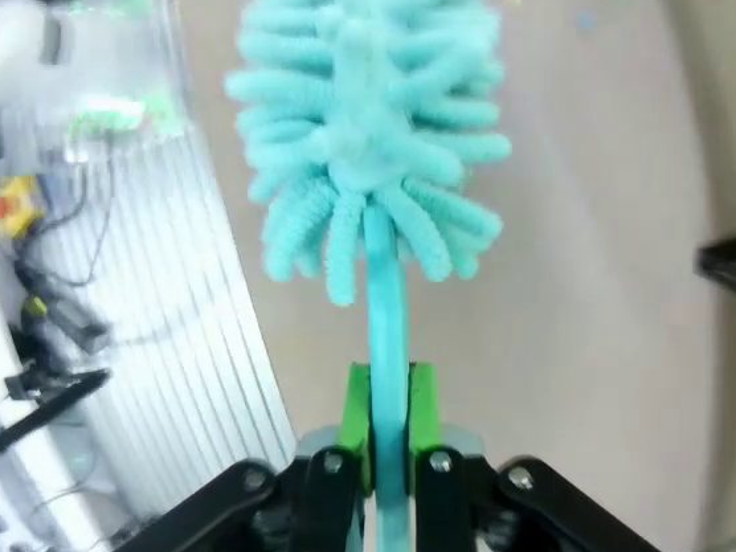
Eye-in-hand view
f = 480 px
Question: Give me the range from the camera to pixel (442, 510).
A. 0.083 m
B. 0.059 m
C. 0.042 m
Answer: A

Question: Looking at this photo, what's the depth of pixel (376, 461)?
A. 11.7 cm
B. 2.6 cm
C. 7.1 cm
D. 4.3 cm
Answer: A

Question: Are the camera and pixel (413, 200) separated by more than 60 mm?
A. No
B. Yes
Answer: B

